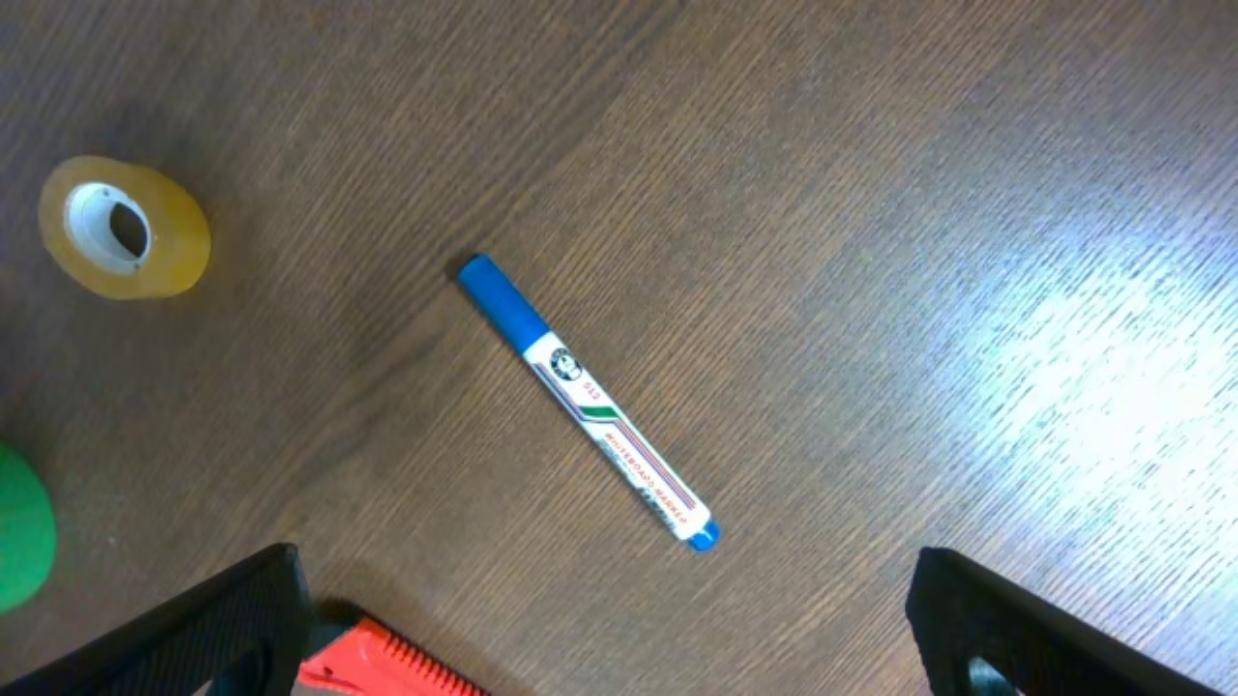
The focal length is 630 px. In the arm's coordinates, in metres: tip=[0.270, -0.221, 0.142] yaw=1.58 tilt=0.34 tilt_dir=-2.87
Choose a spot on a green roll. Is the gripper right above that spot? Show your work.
Green roll: at (28, 522)
Where the gripper would land: (651, 397)
Offset right in the image ≈ -0.268 m
Offset up in the image ≈ -0.060 m
Image right, in the arm's axes = (cos(yaw), sin(yaw)) = (cos(1.58), sin(1.58)) = (-0.009, 1.000)
Image up, in the arm's axes = (-sin(yaw), cos(yaw)) = (-1.000, -0.009)
Move = offset right * image right + offset up * image up = -0.268 * (-0.009, 1.000) + (-0.060) * (-1.000, -0.009) = (0.062, -0.267) m
Goal = tip + move = (0.270, -0.221) + (0.062, -0.267) = (0.332, -0.488) m
Length of the move = sqrt(0.062^2 + (-0.267)^2) = 0.274 m
Lined up (within 0.02 m)? 0.274 >= 0.02, so no
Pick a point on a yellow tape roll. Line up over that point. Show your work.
Yellow tape roll: at (122, 221)
Where the gripper would land: (651, 397)
Offset right in the image ≈ -0.217 m
Offset up in the image ≈ 0.069 m
Image right, in the arm's axes = (cos(yaw), sin(yaw)) = (cos(1.58), sin(1.58)) = (-0.009, 1.000)
Image up, in the arm's axes = (-sin(yaw), cos(yaw)) = (-1.000, -0.009)
Move = offset right * image right + offset up * image up = -0.217 * (-0.009, 1.000) + 0.069 * (-1.000, -0.009) = (-0.067, -0.218) m
Goal = tip + move = (0.270, -0.221) + (-0.067, -0.218) = (0.203, -0.439) m
Length of the move = sqrt((-0.067)^2 + (-0.218)^2) = 0.228 m
Lined up to begin with (within 0.02 m)? 0.228 >= 0.02, so no
